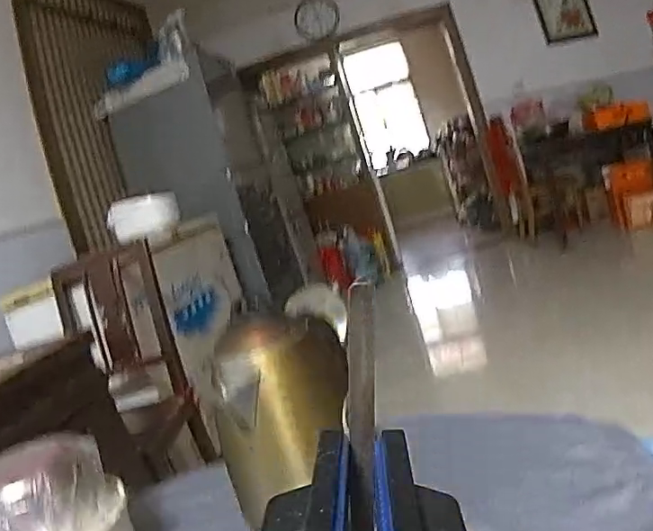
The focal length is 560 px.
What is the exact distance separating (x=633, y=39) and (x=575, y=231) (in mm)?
1790

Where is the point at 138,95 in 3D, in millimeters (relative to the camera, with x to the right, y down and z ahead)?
(-1033, -933, 2810)

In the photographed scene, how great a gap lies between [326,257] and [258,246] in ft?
4.158

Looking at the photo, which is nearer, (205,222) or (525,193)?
(205,222)

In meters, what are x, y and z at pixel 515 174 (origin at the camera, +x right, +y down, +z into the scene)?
(1.464, -0.724, 4.096)

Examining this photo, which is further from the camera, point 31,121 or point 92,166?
point 92,166

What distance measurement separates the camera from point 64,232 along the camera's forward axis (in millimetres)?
2381

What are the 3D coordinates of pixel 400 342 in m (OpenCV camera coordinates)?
(0.381, 0.396, 2.815)

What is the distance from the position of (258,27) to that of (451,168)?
6.765 feet

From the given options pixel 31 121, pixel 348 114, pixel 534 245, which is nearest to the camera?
pixel 31 121

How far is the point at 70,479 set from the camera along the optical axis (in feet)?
1.423

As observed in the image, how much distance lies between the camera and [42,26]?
8.161 ft

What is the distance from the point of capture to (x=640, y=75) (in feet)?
12.750

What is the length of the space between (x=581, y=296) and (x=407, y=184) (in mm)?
2484

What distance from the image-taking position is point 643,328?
2020 mm

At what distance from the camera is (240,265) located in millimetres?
2875

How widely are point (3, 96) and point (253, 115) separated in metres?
1.777

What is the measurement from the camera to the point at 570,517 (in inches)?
15.88

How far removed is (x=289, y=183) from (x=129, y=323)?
101.57 inches

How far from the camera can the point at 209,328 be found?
2.230 meters

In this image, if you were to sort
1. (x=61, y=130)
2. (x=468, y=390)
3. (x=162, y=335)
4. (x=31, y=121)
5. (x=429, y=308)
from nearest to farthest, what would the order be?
(x=162, y=335) → (x=468, y=390) → (x=31, y=121) → (x=61, y=130) → (x=429, y=308)

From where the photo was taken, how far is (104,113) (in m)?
2.882

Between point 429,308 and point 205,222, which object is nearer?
point 205,222
